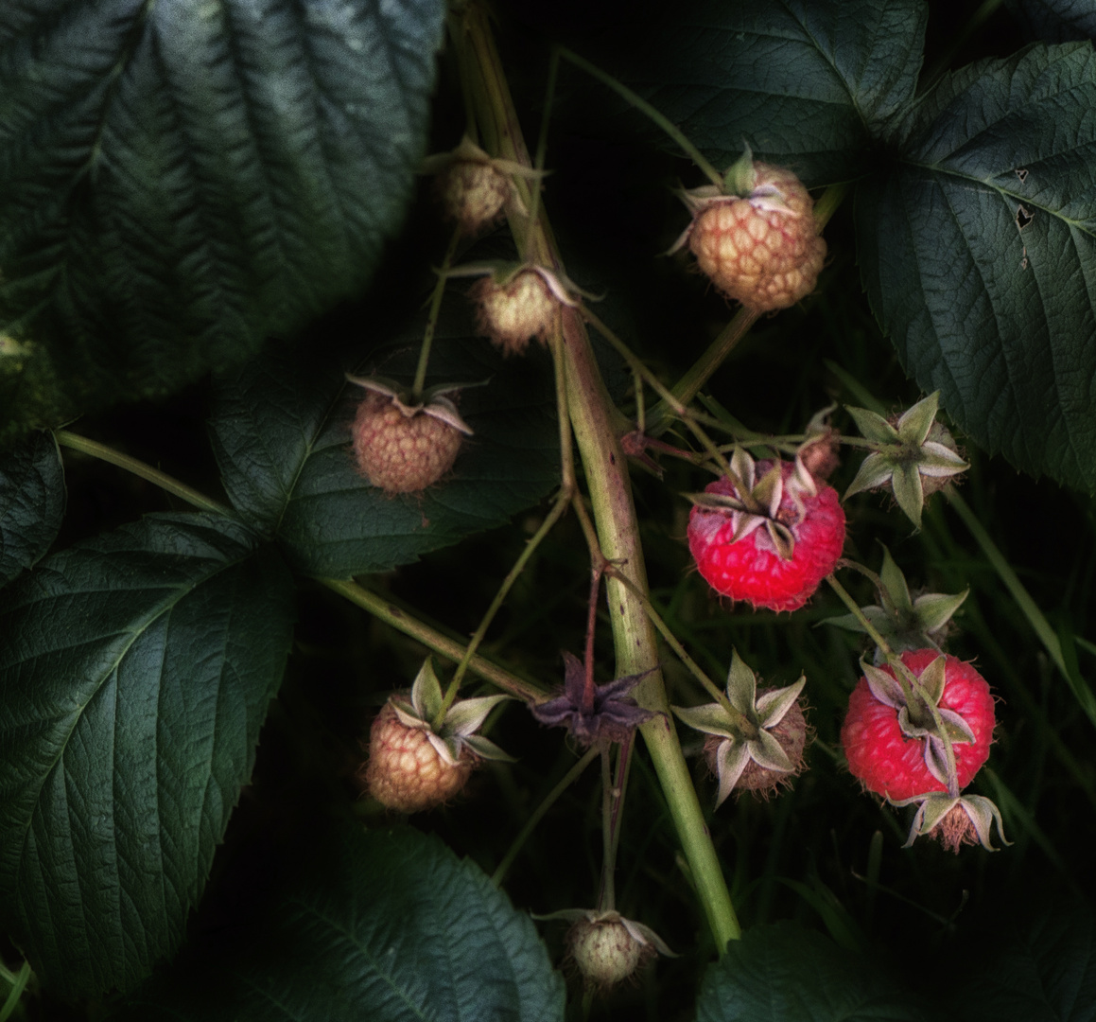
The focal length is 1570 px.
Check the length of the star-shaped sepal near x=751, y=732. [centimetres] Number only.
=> 1.7
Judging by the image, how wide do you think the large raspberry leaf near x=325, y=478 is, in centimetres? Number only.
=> 2.8
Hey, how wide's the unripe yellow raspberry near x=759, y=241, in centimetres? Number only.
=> 1.6
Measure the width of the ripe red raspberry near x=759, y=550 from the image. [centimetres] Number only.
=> 1.8
